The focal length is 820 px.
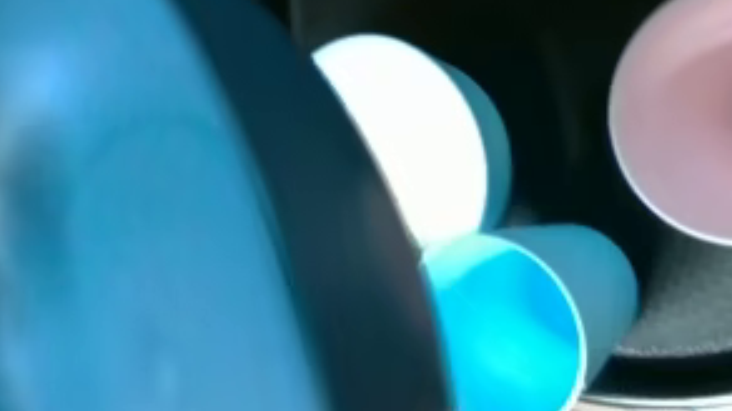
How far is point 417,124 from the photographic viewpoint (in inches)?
13.68

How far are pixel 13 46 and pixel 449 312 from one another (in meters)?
0.20

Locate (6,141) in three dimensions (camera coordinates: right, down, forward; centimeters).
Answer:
(-8.6, -1.5, 19.5)

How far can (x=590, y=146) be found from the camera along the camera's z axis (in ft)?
1.14

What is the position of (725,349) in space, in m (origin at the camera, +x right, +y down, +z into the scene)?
(0.144, 0.058, 0.322)

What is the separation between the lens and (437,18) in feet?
1.25

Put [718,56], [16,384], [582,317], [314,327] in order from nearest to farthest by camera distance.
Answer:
[314,327]
[16,384]
[718,56]
[582,317]

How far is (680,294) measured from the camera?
33.0cm

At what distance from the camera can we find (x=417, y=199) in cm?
35.5

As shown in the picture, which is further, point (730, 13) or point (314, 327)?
point (730, 13)

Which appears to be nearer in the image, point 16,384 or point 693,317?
point 16,384

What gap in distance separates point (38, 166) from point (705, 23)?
18.3 centimetres

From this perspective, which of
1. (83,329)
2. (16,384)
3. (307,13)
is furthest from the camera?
(307,13)

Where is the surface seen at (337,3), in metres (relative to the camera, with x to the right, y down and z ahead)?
(-0.015, -0.101, 0.417)

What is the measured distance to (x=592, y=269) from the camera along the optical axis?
302 mm

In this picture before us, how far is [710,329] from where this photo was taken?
12.78 inches

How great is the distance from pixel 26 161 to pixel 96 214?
0.092 feet

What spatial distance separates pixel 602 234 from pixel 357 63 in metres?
0.13

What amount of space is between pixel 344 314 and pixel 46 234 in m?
0.14

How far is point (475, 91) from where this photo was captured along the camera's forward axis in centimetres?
34.4

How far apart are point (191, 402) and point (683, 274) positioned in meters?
0.23

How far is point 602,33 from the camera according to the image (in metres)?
0.34

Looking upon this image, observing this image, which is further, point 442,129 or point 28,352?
point 442,129
